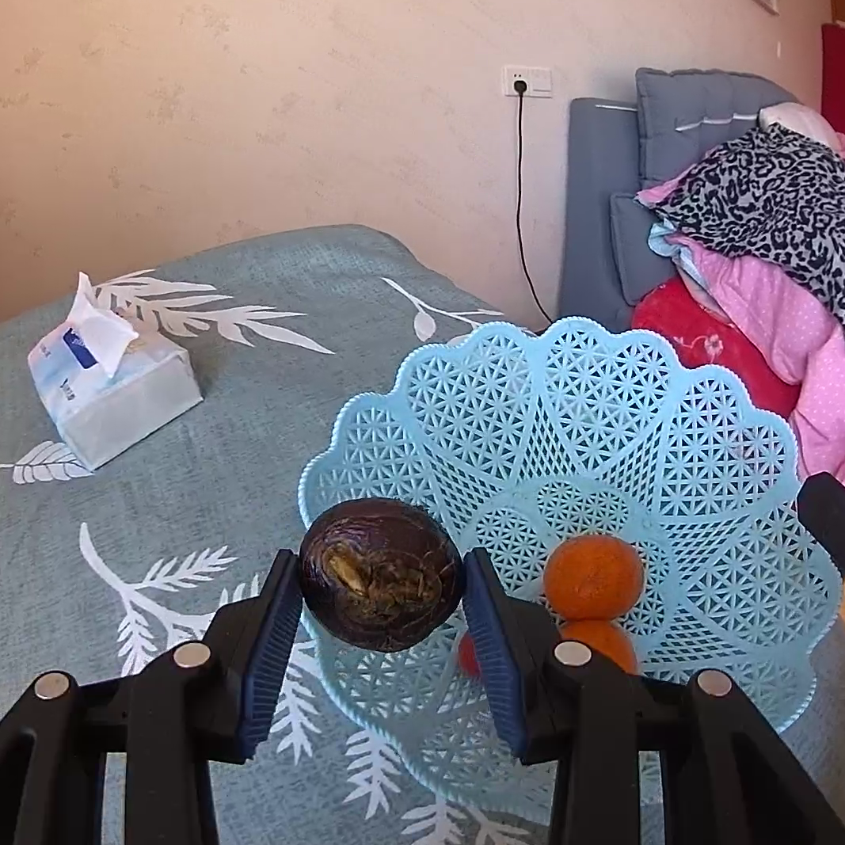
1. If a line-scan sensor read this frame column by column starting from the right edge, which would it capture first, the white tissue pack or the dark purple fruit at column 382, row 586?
The dark purple fruit.
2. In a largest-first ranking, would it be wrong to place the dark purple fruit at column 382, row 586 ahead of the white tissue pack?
Yes.
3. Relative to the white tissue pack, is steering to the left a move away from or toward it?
Toward.
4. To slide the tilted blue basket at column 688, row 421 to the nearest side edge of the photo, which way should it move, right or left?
Right.
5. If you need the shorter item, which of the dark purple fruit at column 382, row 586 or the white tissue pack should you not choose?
The white tissue pack.
